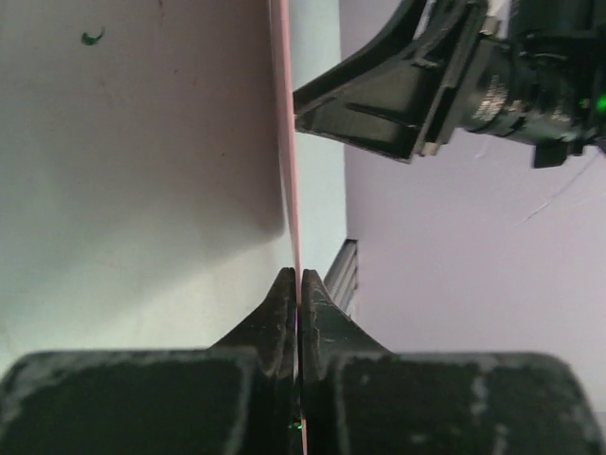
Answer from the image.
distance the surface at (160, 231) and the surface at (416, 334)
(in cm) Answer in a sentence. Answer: Measured point to point, the surface at (160, 231) and the surface at (416, 334) are 55.4 cm apart.
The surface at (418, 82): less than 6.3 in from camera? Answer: No
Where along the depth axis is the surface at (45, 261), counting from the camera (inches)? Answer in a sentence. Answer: The surface at (45, 261) is at a depth of 5.1 in.
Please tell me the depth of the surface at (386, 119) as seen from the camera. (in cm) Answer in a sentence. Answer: The camera sees the surface at (386, 119) at a depth of 26.0 cm.
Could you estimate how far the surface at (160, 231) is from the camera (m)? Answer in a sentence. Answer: The camera sees the surface at (160, 231) at a depth of 0.181 m.
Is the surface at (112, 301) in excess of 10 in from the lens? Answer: No
